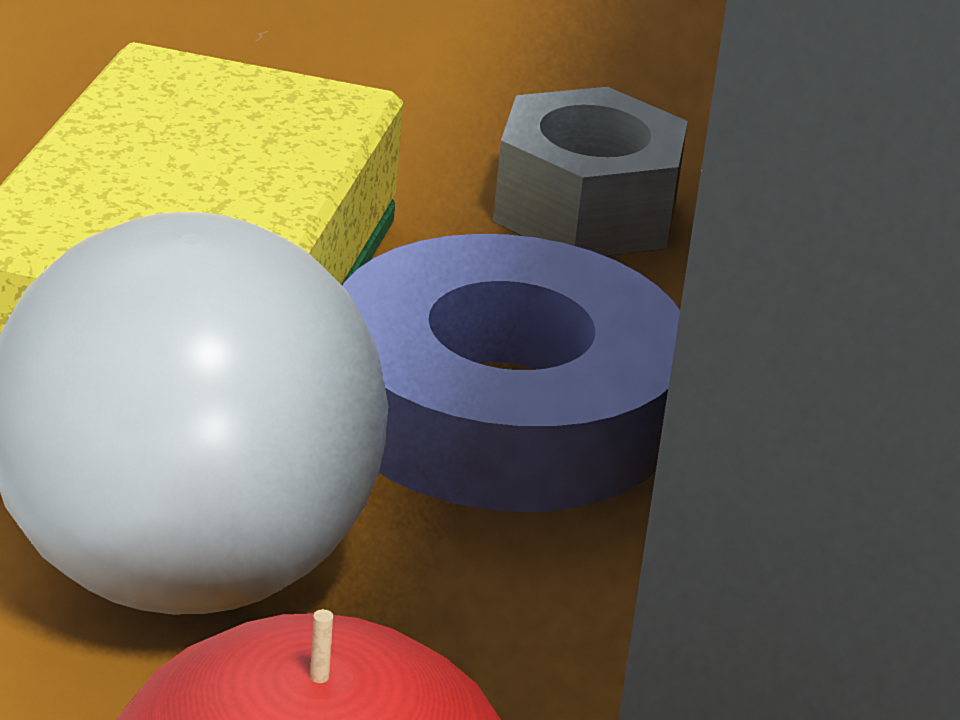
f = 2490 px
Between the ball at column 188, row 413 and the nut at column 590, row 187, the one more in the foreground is the ball.
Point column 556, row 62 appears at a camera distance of 24.3in.
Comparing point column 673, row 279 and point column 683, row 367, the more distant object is point column 673, row 279.
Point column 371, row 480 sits 16.1in from the camera.
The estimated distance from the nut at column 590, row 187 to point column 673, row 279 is 1.1in.
